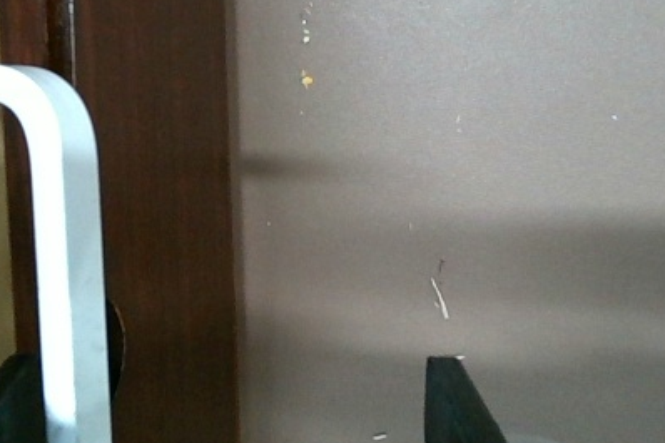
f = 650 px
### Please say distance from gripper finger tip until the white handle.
~85 millimetres

